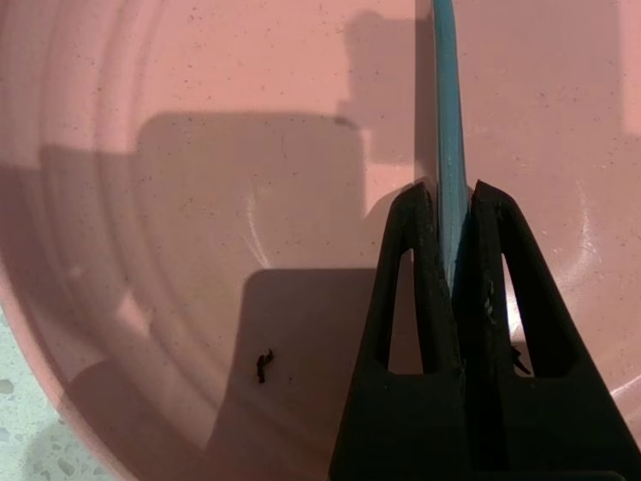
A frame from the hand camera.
direct distance the surface at (357, 167)–the pink plate located at (108, 133): 59 mm
spatial distance the surface at (264, 32) to the surface at (181, 41): 20 mm
depth reading for the surface at (264, 32): 142 mm
the surface at (9, 459) → the surface at (198, 121) length: 89 mm
camera-to-pink plate located at (108, 133) distance: 138 mm
measured depth of the surface at (181, 41): 142 mm
straight-line distance the surface at (163, 81) to the surface at (264, 2): 32 mm
